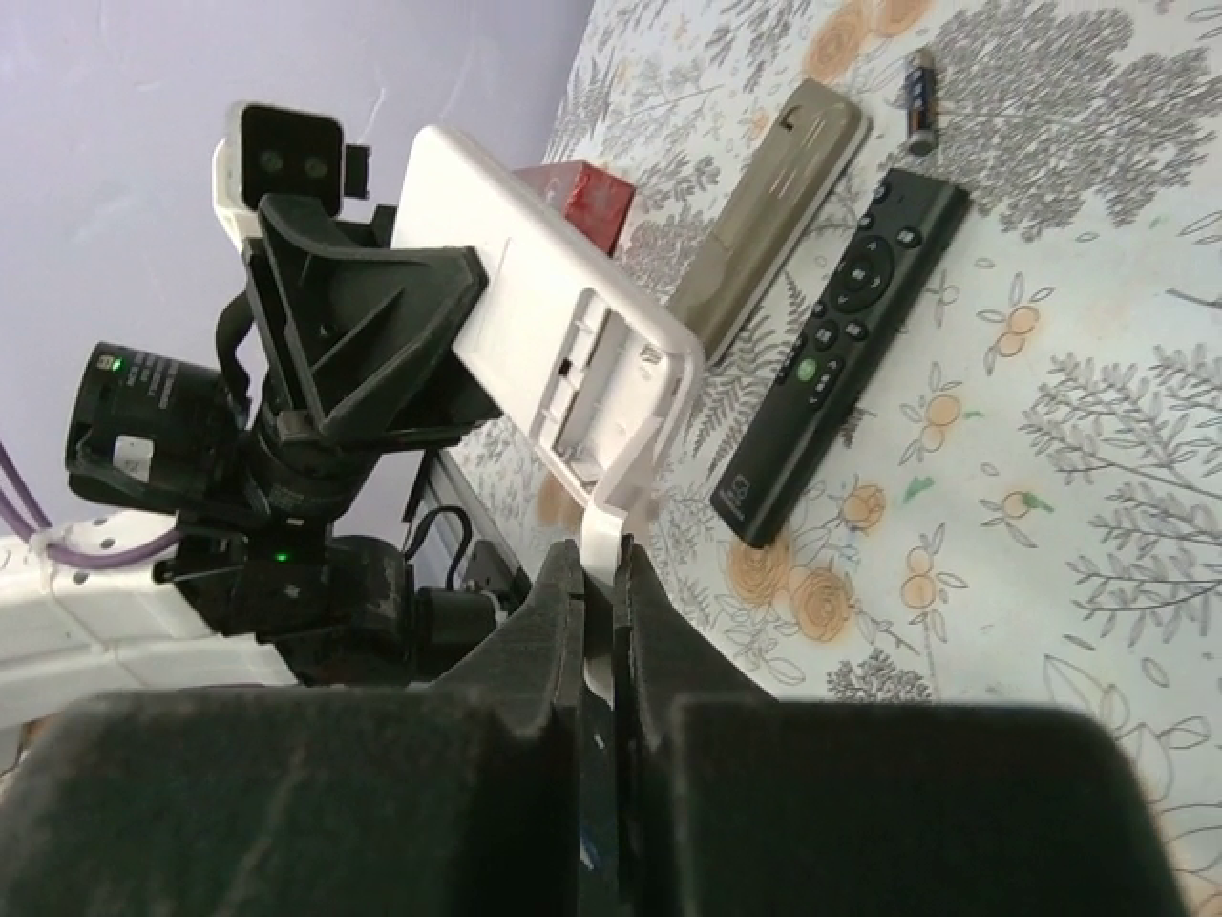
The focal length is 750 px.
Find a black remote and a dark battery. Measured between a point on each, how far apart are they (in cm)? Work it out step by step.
Black remote: at (913, 214), depth ≈ 26.2 cm
Dark battery: at (923, 81), depth ≈ 28.1 cm
Difference in the image plane ≈ 5.9 cm
Depth difference = 28.1 - 26.2 = 1.9 cm
Distance = sqrt(difference in the image plane^2 + depth difference^2) = sqrt(5.9^2 + 1.9^2) = 6.2 cm
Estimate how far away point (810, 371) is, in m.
0.29
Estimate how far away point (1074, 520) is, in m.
0.21
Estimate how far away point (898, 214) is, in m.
0.27
